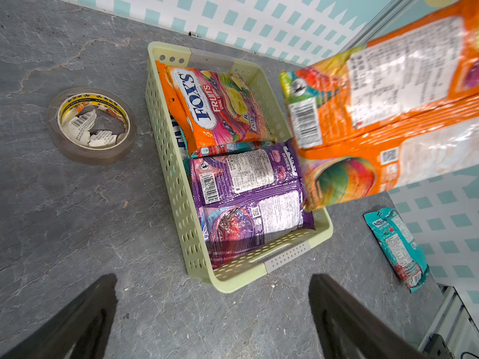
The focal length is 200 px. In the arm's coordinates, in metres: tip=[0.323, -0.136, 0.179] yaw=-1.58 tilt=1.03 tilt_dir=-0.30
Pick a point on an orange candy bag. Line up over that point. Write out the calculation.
Orange candy bag: pixel (386, 118)
Going straight down, the gripper lands at: (146, 289)
Error right in the image ~ 0.122 m
Error up in the image ~ 0.105 m
Image right, in the arm's axes = (cos(yaw), sin(yaw)) = (cos(-1.58), sin(-1.58)) = (-0.009, -1.000)
Image up, in the arm's axes = (-sin(yaw), cos(yaw)) = (1.000, -0.009)
Move = error right * image right + error up * image up = 0.122 * (-0.009, -1.000) + 0.105 * (1.000, -0.009) = (0.104, -0.123) m
New position = tip + move = (0.323, -0.136) + (0.104, -0.123) = (0.427, -0.259) m
Length of the move = sqrt(0.104**2 + (-0.123)**2) = 0.161 m
Lined up before moving (within 0.02 m)? 0.161 >= 0.02, so no
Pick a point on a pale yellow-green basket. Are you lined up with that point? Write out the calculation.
Pale yellow-green basket: pixel (232, 284)
Going straight down, the gripper lands at: (146, 289)
Error right in the image ~ 0.064 m
Error up in the image ~ 0.004 m
Image right, in the arm's axes = (cos(yaw), sin(yaw)) = (cos(-1.58), sin(-1.58)) = (-0.009, -1.000)
Image up, in the arm's axes = (-sin(yaw), cos(yaw)) = (1.000, -0.009)
Move = error right * image right + error up * image up = 0.064 * (-0.009, -1.000) + 0.004 * (1.000, -0.009) = (0.003, -0.064) m
New position = tip + move = (0.323, -0.136) + (0.003, -0.064) = (0.326, -0.200) m
Length of the move = sqrt(0.003**2 + (-0.064)**2) = 0.064 m
Lined up (within 0.02 m)? 0.064 >= 0.02, so no
